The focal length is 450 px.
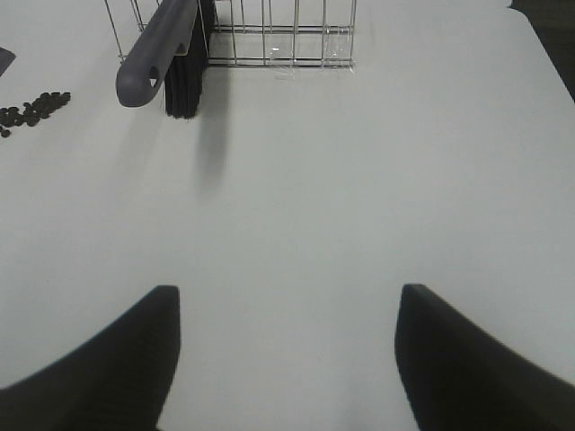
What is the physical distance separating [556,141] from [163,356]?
509mm

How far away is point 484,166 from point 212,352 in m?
0.324

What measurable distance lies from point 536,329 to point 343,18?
1.561 ft

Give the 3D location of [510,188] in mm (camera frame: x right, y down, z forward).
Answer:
(220, -12, 447)

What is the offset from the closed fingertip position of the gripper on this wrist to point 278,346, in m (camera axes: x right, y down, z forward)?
(-0.008, 0.081, 0.226)

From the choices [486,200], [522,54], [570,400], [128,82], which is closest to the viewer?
[570,400]

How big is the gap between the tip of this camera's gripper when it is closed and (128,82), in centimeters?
10.5

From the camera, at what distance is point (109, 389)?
7.5 centimetres

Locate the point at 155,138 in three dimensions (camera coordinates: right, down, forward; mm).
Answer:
(-143, -67, 489)

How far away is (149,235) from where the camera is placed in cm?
40.9

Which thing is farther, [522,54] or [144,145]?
[522,54]

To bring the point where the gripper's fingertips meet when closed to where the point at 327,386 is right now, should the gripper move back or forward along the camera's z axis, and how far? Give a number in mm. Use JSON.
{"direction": "forward", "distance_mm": 209}

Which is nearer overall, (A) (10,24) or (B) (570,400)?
(B) (570,400)

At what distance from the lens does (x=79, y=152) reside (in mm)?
475

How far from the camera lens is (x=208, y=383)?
330mm

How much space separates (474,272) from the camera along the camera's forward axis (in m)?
0.388

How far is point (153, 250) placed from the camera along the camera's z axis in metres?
0.399

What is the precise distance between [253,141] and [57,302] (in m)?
0.241

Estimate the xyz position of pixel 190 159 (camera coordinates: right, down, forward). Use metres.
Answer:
(-0.102, -0.043, 0.470)

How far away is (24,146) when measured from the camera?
47.9cm

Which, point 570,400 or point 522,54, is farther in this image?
point 522,54

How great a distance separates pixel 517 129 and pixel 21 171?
0.525 metres

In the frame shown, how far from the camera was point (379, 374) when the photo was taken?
0.334 m

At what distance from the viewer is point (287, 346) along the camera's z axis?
34.7 centimetres

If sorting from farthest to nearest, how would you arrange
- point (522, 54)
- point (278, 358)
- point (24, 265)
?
1. point (522, 54)
2. point (24, 265)
3. point (278, 358)

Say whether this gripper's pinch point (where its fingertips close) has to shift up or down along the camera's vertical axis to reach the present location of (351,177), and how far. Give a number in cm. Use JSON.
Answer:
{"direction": "up", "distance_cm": 5.4}

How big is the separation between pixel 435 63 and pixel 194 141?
322 mm
